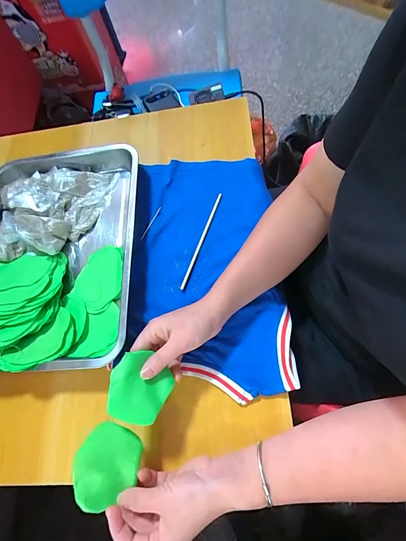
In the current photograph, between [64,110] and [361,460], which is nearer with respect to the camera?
[361,460]

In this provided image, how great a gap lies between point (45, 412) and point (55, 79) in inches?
66.05

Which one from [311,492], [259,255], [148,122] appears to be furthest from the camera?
[148,122]

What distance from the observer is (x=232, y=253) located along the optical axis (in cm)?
43.5

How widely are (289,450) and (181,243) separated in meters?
0.302

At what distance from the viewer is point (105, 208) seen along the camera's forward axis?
496 mm

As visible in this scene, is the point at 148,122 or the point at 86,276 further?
the point at 148,122

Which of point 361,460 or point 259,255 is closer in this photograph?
point 361,460

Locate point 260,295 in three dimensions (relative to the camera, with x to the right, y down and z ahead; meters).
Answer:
(0.077, 0.033, 0.377)

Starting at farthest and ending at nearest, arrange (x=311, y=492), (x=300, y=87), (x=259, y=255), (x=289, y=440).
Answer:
(x=300, y=87), (x=259, y=255), (x=289, y=440), (x=311, y=492)

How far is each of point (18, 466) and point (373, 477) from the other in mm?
417

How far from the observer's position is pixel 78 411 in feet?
1.235

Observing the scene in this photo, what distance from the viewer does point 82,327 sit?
395 millimetres

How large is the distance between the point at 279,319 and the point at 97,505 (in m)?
0.289

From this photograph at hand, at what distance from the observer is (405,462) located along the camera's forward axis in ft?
0.856

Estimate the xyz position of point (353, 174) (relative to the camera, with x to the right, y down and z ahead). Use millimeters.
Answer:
(141, -90, 262)

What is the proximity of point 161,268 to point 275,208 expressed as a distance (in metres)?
0.187

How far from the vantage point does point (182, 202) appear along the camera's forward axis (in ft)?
1.552

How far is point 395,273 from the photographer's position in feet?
0.740

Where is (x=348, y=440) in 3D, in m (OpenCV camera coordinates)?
(0.150, 0.175, 0.287)

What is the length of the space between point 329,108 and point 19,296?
1.914 metres

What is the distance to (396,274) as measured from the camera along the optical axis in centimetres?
22.5

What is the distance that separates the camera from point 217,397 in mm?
355
